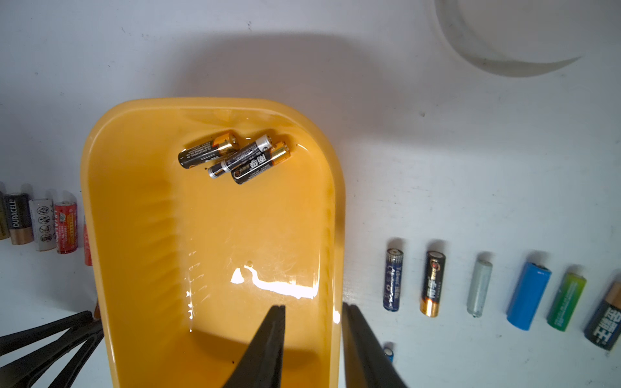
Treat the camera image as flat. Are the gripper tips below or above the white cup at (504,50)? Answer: below
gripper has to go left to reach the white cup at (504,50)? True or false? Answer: false
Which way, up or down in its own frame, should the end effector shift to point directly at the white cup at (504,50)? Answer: up
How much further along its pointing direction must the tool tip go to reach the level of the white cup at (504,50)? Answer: about 11.4 centimetres
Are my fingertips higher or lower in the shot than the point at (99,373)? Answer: higher
